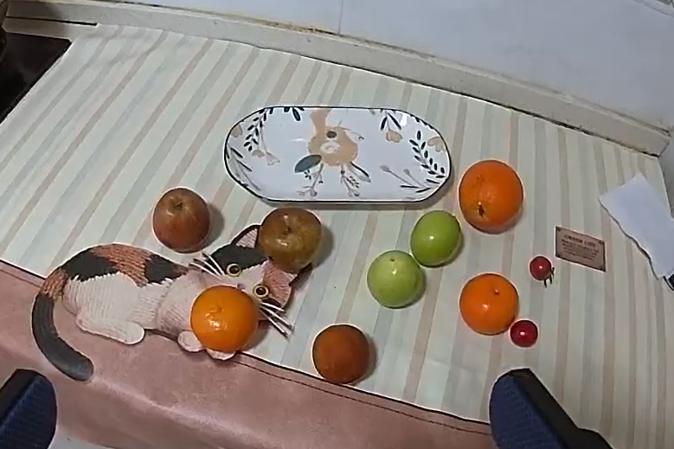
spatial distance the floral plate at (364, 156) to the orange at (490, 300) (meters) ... 0.250
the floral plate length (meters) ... 0.281
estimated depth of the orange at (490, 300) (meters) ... 0.499
